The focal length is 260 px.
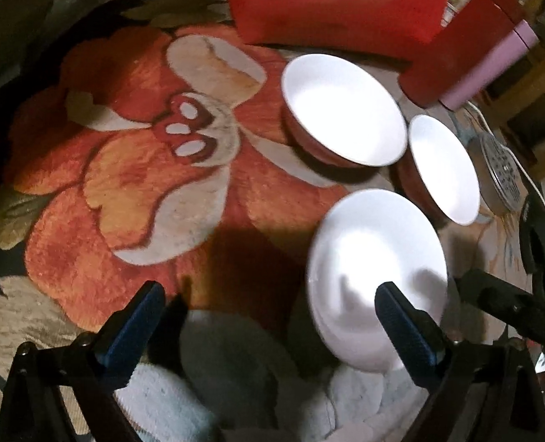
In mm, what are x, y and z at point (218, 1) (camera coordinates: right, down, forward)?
(-74, -297, 247)

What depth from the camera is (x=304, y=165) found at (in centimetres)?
20.4

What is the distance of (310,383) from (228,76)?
26.7cm

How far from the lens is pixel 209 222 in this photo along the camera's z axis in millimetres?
170

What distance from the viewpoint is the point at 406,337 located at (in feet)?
0.257

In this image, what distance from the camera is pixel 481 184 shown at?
0.279 m

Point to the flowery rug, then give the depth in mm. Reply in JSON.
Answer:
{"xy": [140, 183], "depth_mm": 162}

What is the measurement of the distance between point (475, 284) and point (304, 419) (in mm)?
148

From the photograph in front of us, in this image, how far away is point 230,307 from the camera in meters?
0.158

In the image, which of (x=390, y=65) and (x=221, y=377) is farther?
(x=390, y=65)

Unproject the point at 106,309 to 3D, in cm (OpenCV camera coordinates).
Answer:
(-10.7, 5.8, 13.4)

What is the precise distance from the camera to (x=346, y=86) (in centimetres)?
20.2

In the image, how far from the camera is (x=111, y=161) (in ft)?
0.523

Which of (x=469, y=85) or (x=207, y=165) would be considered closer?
(x=207, y=165)

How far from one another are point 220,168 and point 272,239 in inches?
2.51

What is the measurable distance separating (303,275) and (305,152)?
100mm

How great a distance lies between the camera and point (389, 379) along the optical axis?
0.173m

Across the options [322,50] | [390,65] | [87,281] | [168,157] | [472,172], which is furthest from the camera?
[390,65]
